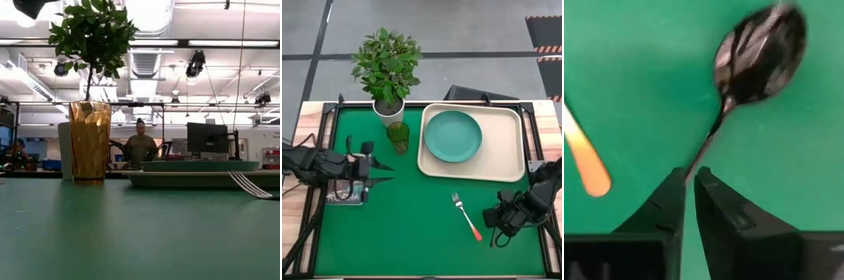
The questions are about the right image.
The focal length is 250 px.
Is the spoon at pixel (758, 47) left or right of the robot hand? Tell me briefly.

I'm going with right.

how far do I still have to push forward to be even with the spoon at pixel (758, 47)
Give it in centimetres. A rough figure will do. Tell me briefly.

Around 5 centimeters to go.

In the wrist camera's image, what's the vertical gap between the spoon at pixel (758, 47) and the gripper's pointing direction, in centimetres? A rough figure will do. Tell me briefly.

Target offset 5 centimeters up.

